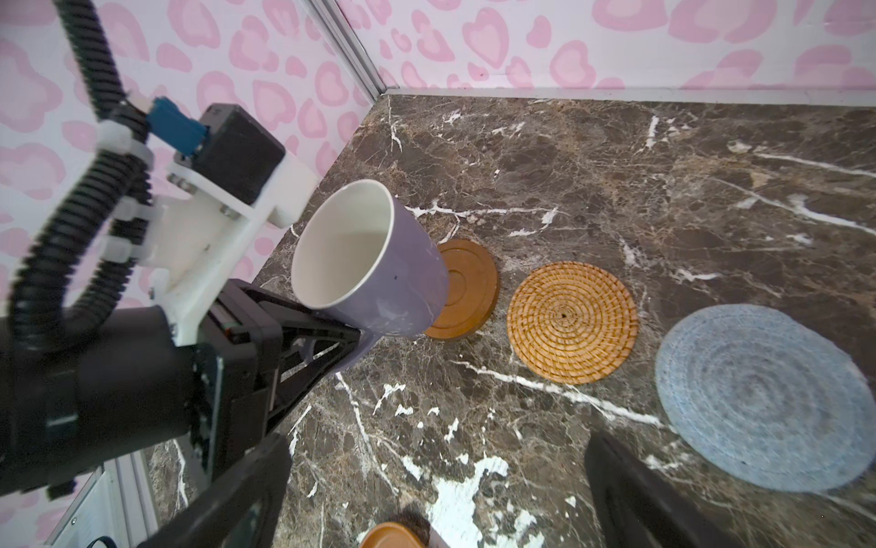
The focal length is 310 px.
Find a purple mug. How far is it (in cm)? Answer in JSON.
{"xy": [379, 280], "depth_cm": 17.9}
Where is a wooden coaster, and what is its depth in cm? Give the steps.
Position in the image: (469, 289)
Endpoints: (458, 337), (472, 241)
Size in pixels = sqrt((472 - 458)^2 + (337 - 241)^2) = 97 px
True size: about 10.3 cm
Depth = focal length * true size / size in pixels = 310 * 10.3 / 97 = 32.9 cm
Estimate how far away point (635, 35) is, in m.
0.327
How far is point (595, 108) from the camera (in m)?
0.362
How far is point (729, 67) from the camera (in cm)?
30.4
